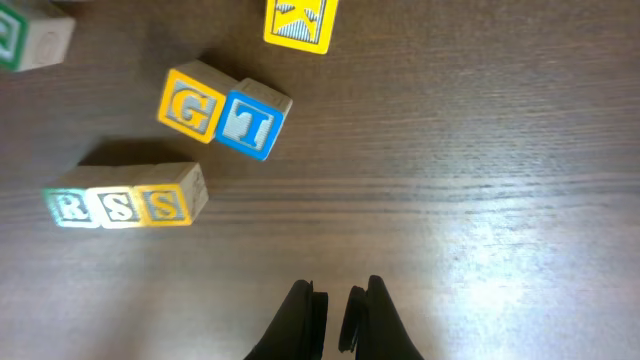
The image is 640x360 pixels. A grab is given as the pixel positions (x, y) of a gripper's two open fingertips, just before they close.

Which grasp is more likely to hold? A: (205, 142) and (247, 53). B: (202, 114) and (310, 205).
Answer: A

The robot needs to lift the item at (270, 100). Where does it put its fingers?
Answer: [[220, 146], [247, 58]]

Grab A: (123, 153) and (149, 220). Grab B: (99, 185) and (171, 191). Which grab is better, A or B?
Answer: A

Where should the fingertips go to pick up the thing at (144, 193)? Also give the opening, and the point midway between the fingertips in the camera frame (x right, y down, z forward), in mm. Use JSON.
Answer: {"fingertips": [[120, 142], [152, 228]], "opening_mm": 68, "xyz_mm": [-123, 7, 221]}

